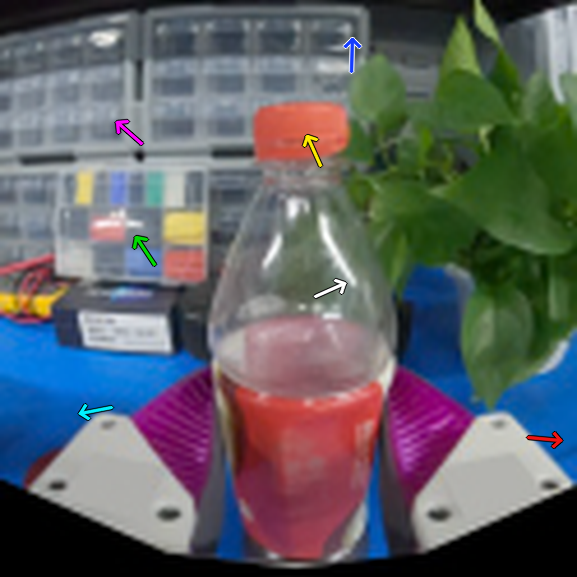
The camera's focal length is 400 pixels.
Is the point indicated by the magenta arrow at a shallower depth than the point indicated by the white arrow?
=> nope
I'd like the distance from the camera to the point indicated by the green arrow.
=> 43.7 centimeters
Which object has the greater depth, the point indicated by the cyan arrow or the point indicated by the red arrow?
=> the point indicated by the cyan arrow
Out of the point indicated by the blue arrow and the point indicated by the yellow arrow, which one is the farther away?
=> the point indicated by the blue arrow
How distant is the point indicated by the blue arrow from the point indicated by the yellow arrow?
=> 41.5 centimeters
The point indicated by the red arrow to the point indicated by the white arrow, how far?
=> 28.1 centimeters
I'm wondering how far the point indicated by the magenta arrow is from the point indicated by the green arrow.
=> 15.2 centimeters
